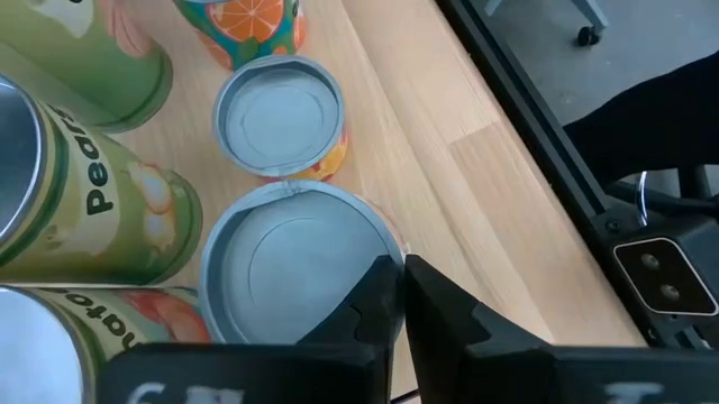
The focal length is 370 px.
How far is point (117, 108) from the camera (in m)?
0.20
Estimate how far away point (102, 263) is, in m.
0.14
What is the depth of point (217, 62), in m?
0.22
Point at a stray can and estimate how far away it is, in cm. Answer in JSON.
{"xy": [298, 240], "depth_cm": 11.7}
